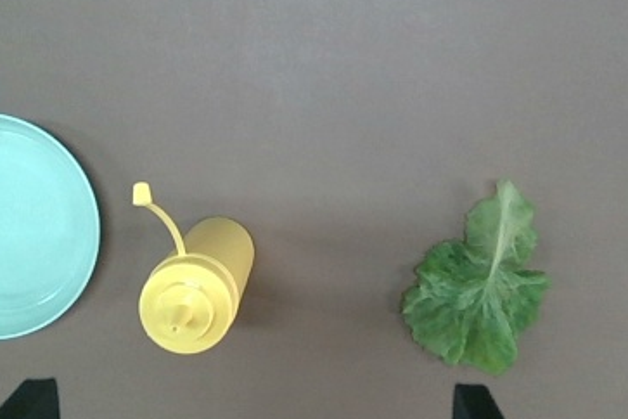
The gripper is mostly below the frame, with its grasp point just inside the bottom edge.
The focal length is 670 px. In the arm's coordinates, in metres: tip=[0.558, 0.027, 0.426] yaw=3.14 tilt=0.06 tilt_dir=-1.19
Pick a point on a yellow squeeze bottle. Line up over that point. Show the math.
Yellow squeeze bottle: at (192, 291)
Going straight down, the gripper lands at: (301, 195)
Error right in the image ≈ -0.066 m
Error up in the image ≈ -0.041 m
Image right, in the arm's axes = (cos(yaw), sin(yaw)) = (cos(3.14), sin(3.14)) = (-1.000, 0.002)
Image up, in the arm's axes = (-sin(yaw), cos(yaw)) = (-0.002, -1.000)
Move = error right × image right + error up × image up = -0.066 × (-1.000, 0.002) + (-0.041) × (-0.002, -1.000) = (0.066, 0.041) m
New position = tip + move = (0.558, 0.027) + (0.066, 0.041) = (0.624, 0.068) m
Length of the move = √(0.066² + 0.041²) = 0.078 m
Lined up already (within 0.02 m)? 0.078 ≥ 0.02, so no
